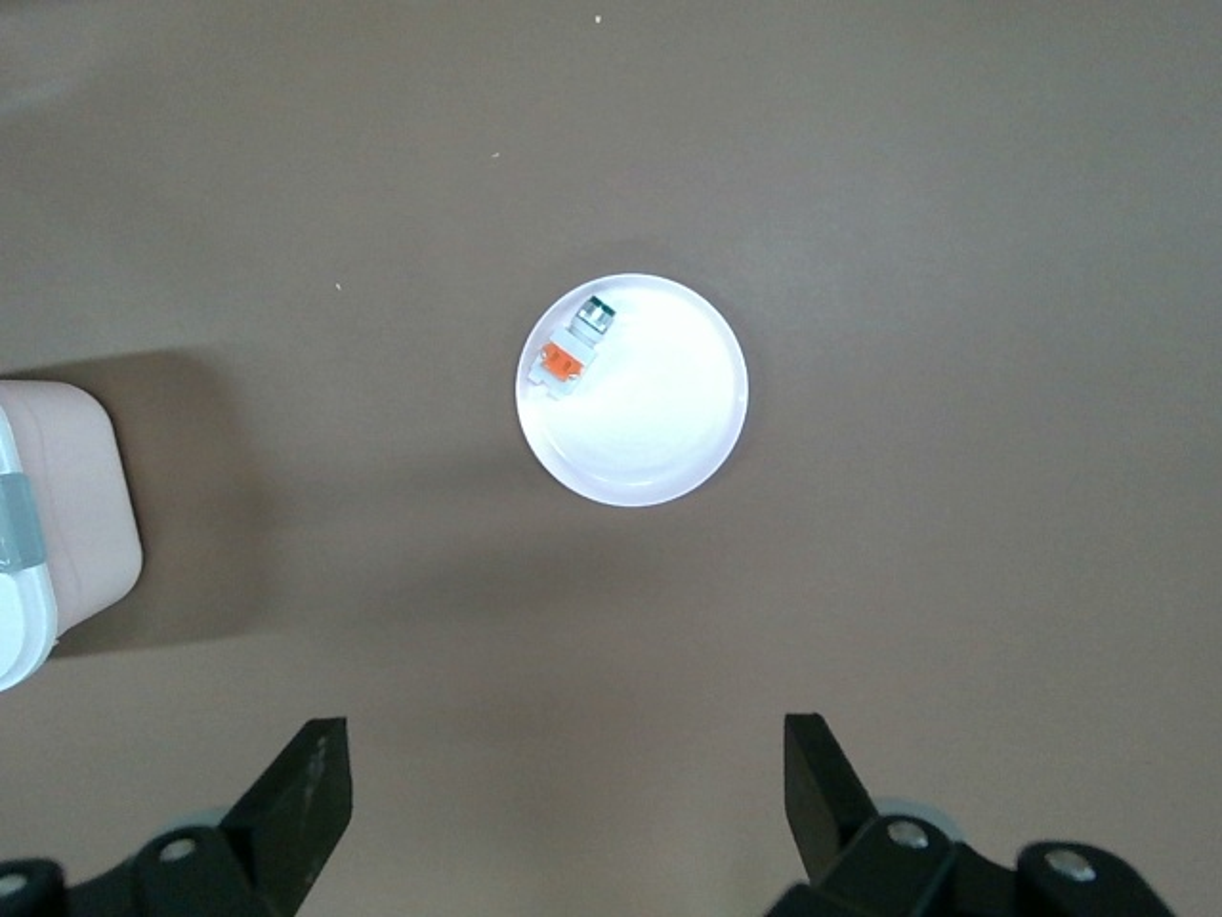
The plate at x=667, y=411: how wide (cm)? Roughly is fine. 19
